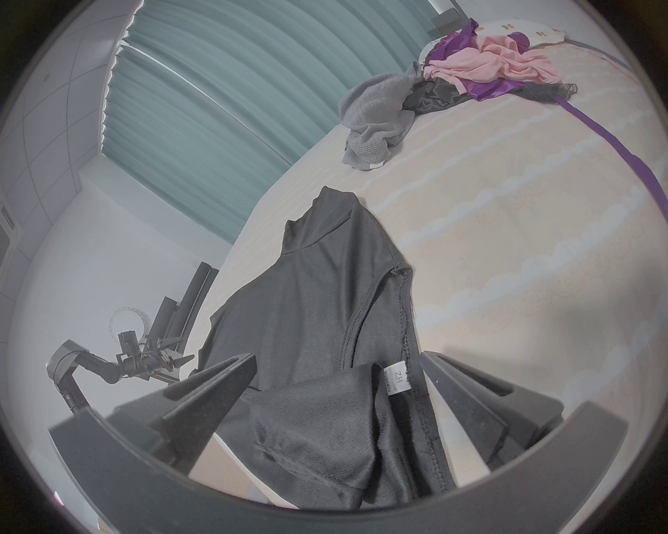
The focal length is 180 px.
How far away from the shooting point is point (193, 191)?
1798 mm

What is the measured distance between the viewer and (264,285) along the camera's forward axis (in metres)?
0.34

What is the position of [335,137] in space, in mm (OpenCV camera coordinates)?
(6, -569, 689)

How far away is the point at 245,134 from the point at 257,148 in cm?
17.3

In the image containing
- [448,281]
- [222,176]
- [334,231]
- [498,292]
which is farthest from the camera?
[222,176]

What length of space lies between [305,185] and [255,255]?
26.4 cm

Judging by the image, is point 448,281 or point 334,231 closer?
point 448,281

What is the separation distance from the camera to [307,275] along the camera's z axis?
0.25m

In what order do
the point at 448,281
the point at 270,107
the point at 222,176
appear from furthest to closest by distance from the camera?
the point at 222,176 > the point at 270,107 > the point at 448,281

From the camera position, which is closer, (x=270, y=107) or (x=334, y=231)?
(x=334, y=231)

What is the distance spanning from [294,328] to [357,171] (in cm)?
30.3

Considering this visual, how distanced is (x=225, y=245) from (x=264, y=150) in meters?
1.51

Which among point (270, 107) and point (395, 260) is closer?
point (395, 260)

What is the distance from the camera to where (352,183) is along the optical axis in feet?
1.03

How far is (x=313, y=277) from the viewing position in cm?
23.3

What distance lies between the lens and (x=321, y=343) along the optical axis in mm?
170

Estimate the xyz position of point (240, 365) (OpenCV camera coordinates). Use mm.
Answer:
(-45, 48, 75)

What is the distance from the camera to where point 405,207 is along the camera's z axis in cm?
19.0

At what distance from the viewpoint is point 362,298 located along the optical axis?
166mm

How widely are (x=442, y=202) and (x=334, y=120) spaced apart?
1.41 meters

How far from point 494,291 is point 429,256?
2.38 inches

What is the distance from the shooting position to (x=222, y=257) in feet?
7.44

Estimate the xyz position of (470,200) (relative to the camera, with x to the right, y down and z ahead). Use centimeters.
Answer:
(12.5, -6.1, 13.4)
